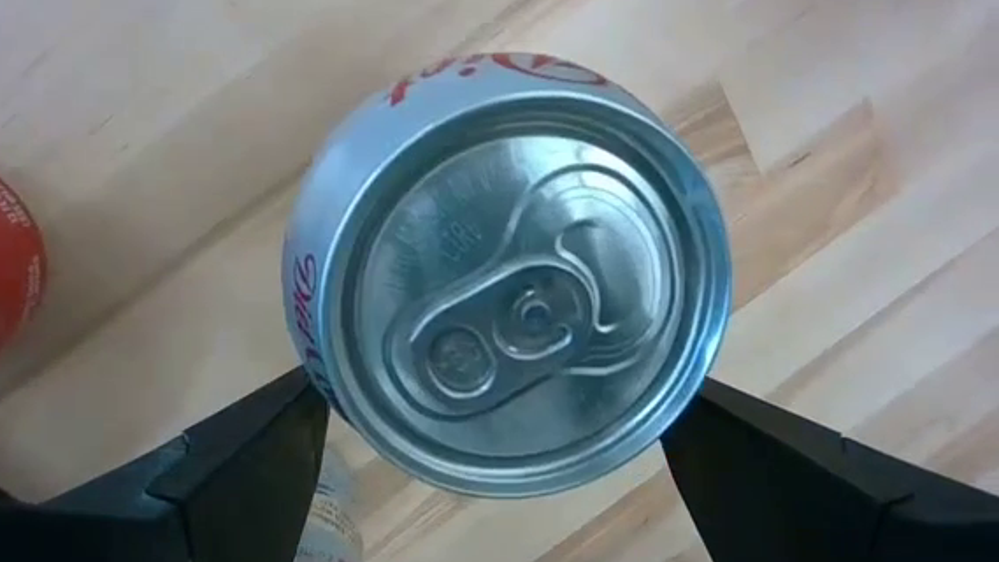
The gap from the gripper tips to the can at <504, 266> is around 0.04m.
